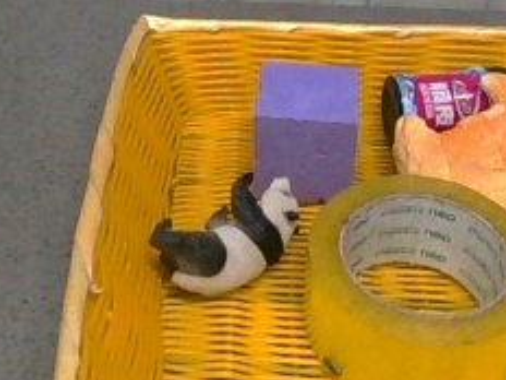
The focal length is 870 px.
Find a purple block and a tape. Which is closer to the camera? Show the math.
Purple block: at (310, 101), depth ≈ 48.7 cm
Tape: at (411, 361), depth ≈ 37.3 cm
Depths: 37.3 < 48.7
Closer to the camera: tape
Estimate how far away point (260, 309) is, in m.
0.44
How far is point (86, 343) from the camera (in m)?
0.35
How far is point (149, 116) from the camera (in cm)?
52.5
